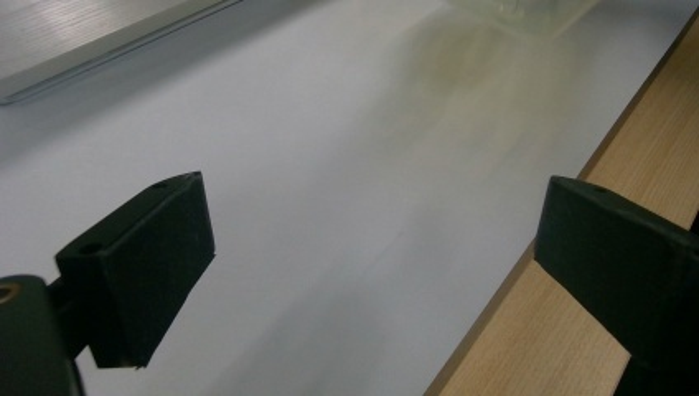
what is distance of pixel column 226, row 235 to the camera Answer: Pixel column 226, row 235 sits about 15.7cm away.
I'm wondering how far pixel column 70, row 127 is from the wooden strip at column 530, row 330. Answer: Around 24.9cm.
